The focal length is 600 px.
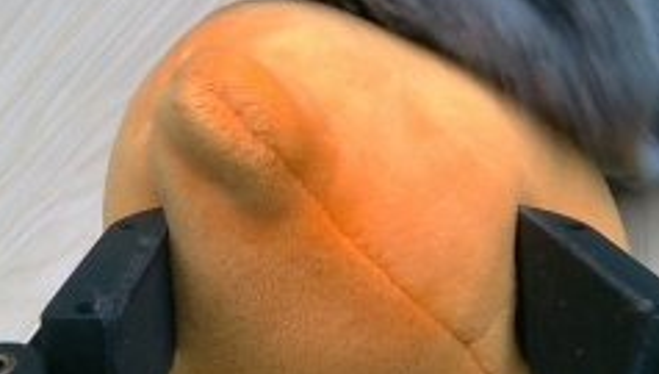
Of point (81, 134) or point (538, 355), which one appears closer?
point (538, 355)

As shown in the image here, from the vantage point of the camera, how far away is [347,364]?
0.275ft

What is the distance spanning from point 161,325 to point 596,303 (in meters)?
0.06

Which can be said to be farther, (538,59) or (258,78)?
(538,59)

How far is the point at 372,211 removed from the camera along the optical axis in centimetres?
8.5

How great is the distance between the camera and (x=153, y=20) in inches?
12.86

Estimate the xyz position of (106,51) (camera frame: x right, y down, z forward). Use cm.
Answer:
(-11.6, -7.0, 30.7)

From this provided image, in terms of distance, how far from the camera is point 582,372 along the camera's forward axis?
8.0 cm

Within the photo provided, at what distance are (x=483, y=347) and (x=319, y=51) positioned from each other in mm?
51

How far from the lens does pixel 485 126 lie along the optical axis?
0.12 meters

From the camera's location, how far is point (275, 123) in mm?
83

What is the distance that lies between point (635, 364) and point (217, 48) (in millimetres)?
70

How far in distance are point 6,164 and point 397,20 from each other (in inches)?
7.77

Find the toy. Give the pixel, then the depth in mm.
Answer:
(355, 198), 84 mm

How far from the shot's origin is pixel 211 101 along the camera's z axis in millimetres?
83

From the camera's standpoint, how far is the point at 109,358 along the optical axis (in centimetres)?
6.5

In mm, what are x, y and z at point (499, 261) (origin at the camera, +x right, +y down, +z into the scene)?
(25, 11, 92)
